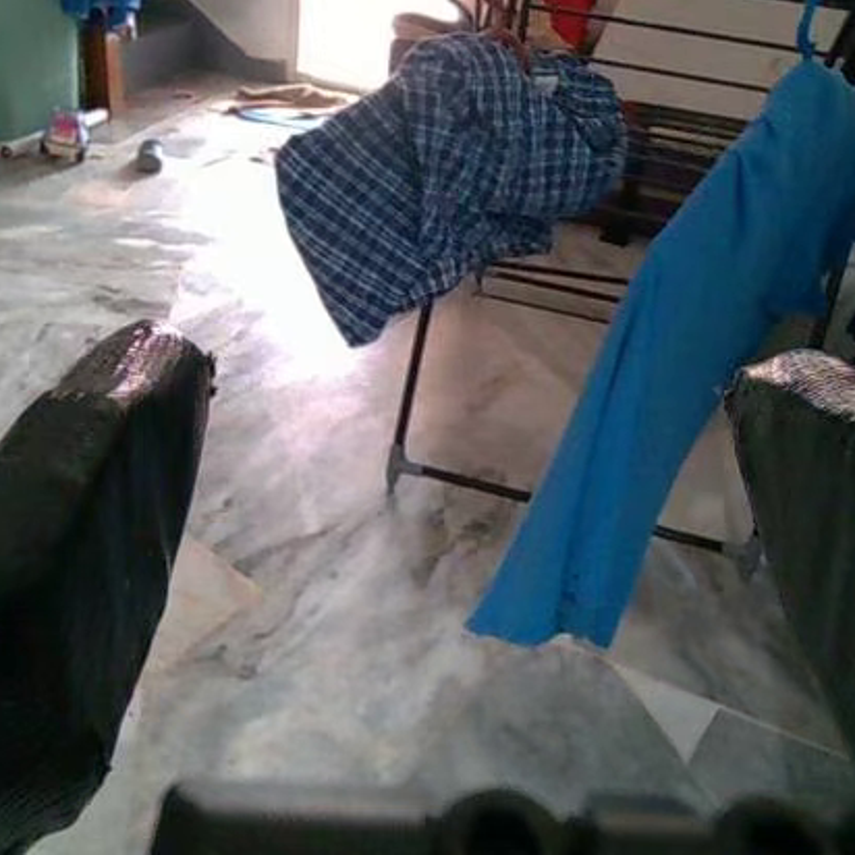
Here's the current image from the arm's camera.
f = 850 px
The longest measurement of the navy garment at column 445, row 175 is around 30.5 centimetres.
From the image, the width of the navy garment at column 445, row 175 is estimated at 18.2 centimetres.
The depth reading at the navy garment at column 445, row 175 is 67.2 centimetres.
